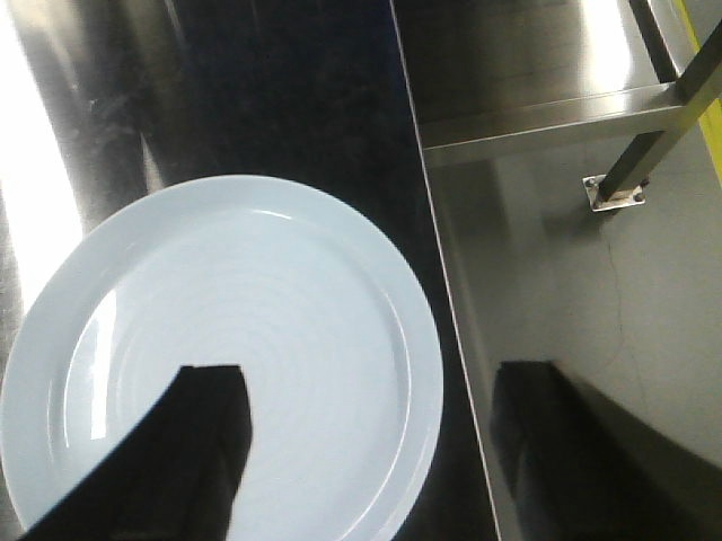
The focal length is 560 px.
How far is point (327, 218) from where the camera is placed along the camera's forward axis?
256mm

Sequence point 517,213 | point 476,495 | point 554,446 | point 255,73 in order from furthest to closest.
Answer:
point 517,213 → point 255,73 → point 476,495 → point 554,446

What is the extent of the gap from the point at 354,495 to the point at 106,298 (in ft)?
0.467

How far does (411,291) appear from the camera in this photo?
0.237 m

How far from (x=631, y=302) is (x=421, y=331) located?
36.78 inches

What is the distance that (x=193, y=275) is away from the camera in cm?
26.4

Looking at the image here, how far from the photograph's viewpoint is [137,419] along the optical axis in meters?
0.246

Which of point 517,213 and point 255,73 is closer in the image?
point 255,73

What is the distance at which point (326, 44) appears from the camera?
31.4 centimetres

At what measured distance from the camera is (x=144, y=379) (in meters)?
0.250

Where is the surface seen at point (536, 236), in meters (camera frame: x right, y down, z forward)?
(0.344, -0.032, 1.112)

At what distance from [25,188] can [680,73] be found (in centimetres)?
79.2

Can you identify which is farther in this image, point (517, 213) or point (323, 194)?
point (517, 213)

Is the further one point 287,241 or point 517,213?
point 517,213

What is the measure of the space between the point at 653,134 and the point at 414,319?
2.525 feet

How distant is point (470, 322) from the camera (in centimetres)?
106.3

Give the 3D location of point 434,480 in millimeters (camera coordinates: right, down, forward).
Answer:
(29, 93, 229)

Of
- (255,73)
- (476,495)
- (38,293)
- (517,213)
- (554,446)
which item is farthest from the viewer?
(517,213)

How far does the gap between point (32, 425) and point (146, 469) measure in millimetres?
198

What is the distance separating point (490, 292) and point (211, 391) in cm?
102.6

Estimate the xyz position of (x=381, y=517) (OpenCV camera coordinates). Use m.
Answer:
(0.008, 0.102, 0.217)

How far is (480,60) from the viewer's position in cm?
83.0

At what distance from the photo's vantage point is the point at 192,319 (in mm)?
257
